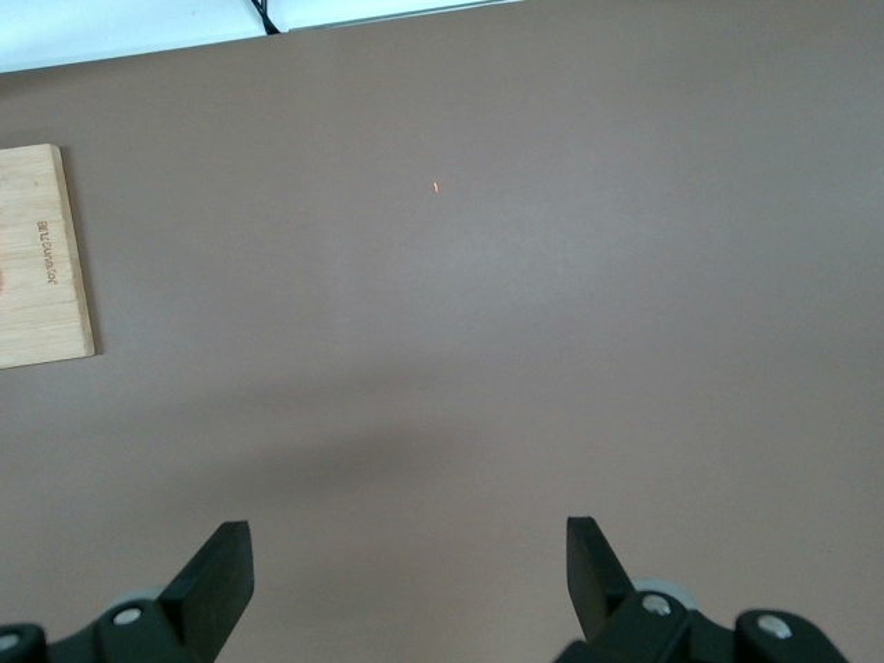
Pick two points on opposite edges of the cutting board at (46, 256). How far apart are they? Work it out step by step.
Real span ≈ 23.9 cm
Opposite edges: (46, 145), (46, 361)
Span in pixels = 361 − 145 = 216 px
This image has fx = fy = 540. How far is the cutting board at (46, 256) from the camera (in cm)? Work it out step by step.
Depth = focal length × real span / span in pixels = 540 × 23.9 / 216 = 59.8 cm
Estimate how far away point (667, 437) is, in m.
0.618
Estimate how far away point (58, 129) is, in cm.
59.3
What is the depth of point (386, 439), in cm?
61.5
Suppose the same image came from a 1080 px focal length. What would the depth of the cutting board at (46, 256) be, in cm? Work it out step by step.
Depth = focal length × real span / span in pixels = 1080 × 23.9 / 216 = 119.5 cm
